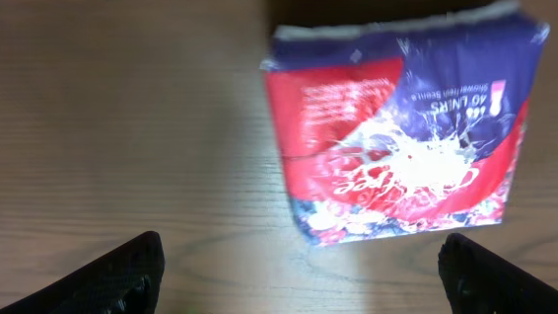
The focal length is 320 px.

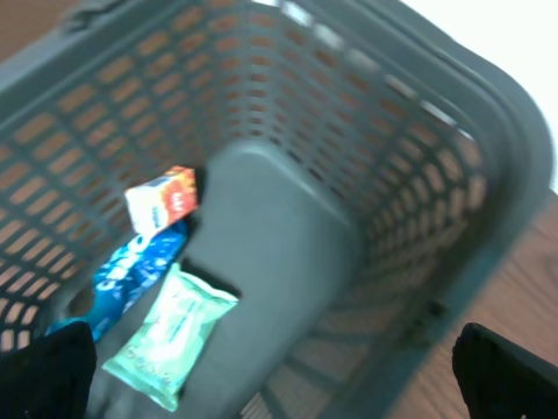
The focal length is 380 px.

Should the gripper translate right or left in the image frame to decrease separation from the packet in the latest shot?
left
